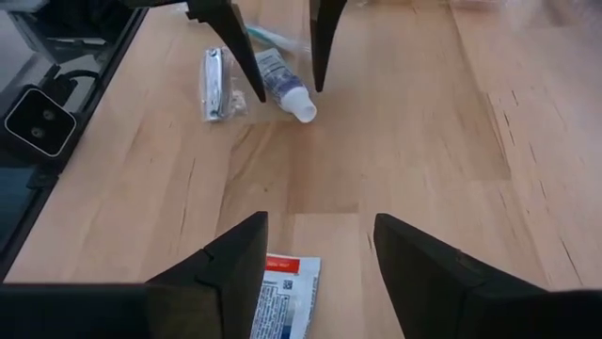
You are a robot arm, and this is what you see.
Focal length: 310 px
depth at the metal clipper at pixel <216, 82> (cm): 26
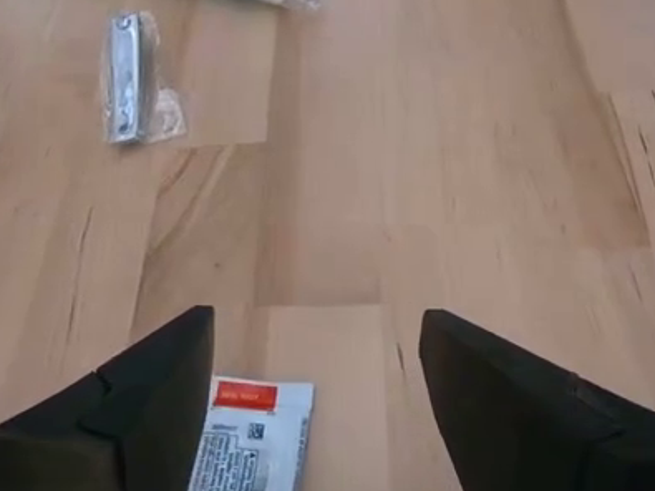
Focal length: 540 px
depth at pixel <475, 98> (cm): 24
